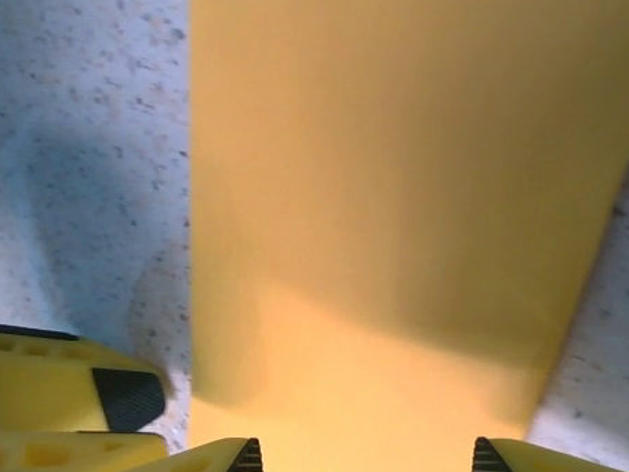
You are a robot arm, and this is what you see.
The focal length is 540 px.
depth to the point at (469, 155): 3.8 in
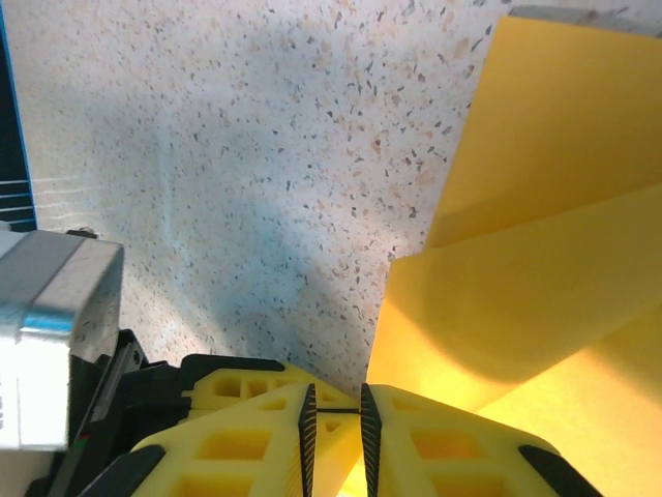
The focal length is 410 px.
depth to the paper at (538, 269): 3.9 in
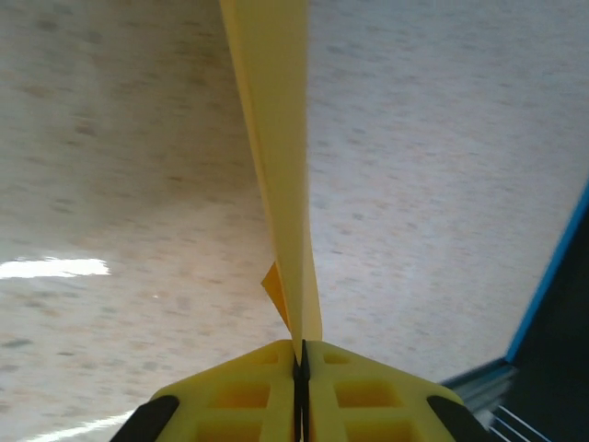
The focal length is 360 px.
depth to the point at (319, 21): 5.3 in
